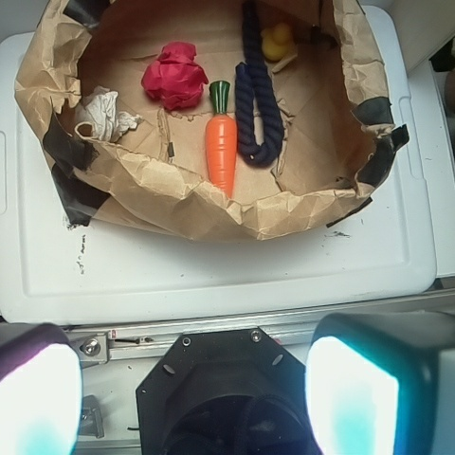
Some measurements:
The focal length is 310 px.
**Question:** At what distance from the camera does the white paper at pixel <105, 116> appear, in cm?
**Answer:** 25.7 centimetres.

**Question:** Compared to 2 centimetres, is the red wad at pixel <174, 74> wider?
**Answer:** Yep.

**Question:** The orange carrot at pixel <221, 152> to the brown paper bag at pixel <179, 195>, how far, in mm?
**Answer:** 115 millimetres.

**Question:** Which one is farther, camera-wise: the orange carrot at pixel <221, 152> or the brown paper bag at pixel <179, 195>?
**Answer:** The orange carrot.

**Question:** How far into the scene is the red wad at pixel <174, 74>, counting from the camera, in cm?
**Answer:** 25.8 centimetres.

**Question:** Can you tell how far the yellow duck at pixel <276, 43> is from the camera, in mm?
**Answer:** 285 millimetres.

